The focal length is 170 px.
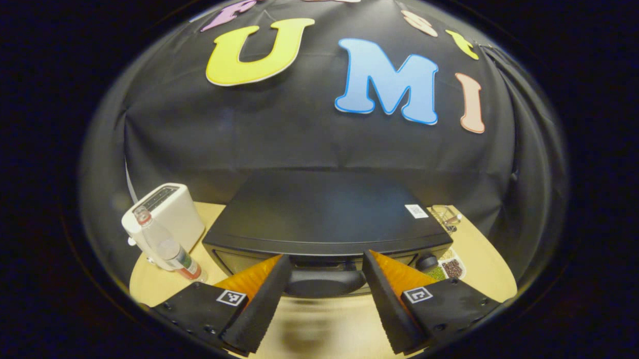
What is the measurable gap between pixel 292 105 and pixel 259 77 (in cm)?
13.7

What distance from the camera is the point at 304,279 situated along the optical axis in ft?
0.412

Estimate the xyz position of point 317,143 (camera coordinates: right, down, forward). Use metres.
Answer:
(-0.005, -0.114, 0.446)

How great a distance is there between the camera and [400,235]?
0.174 m

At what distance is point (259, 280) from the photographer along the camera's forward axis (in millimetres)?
92

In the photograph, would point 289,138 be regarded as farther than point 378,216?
Yes

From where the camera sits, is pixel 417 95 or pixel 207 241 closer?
pixel 207 241

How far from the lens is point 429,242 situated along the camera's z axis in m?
0.157

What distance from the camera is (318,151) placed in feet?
1.498

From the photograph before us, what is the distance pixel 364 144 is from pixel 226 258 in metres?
0.442

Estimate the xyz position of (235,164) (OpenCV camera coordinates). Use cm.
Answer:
(-25.9, -5.2, 45.6)

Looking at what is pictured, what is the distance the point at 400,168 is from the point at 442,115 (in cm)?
27.7

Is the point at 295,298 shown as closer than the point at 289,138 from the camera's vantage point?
Yes

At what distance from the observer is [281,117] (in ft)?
1.325

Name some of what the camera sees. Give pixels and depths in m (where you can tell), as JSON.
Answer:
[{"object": "white toaster", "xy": [166, 207]}, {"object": "wooden table", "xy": [322, 328]}, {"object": "electric oven", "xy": [322, 216], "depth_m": 0.212}]

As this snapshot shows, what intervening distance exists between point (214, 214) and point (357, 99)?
60.8cm

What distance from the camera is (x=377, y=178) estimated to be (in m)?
0.344

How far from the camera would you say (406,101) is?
1.289 ft
